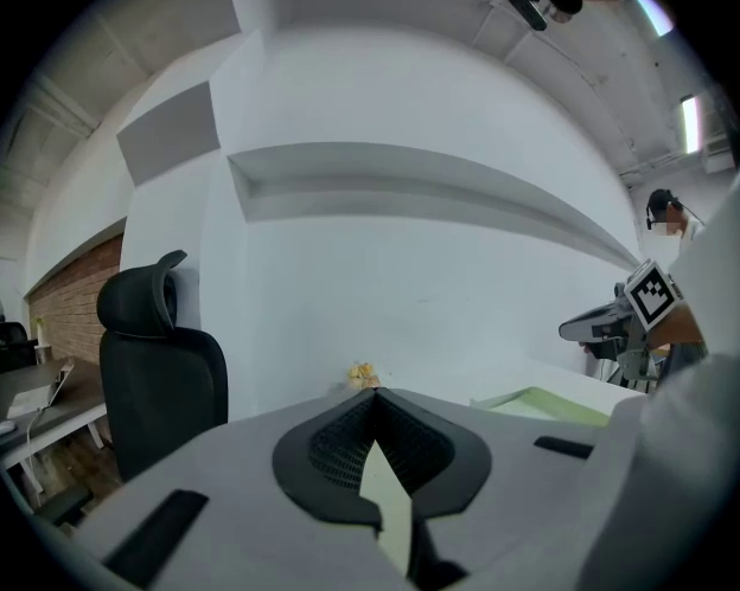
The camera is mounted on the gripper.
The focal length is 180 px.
Find the depth of the spot at pixel (381, 136).
1) 650 millimeters 2) 396 millimeters 3) 241 millimeters 4) 1068 millimeters

2

Where along the depth axis is the spot at pixel (312, 200), counting from the camera?
1) 1074 millimeters 2) 532 millimeters 3) 2170 millimeters

2

Estimate the distance that separates the spot at pixel (459, 222) and the spot at pixel (431, 367).
1) 907 millimeters 2) 547 millimeters

2

how far away is the spot at pixel (459, 222) from the camera in this shot
1) 602 millimeters 2) 1440 millimeters 3) 931 millimeters 4) 389 millimeters

1

Depth estimate for the spot at pixel (431, 367), please.
1) 410 millimeters 2) 585 millimeters

2

is the camera less than 1000 millimeters away from the spot at pixel (409, 379)
1) No 2) Yes

2

If I'm looking through this camera, how far away is the spot at pixel (504, 328)?
1) 299 millimeters 2) 632 millimeters 3) 435 millimeters

2

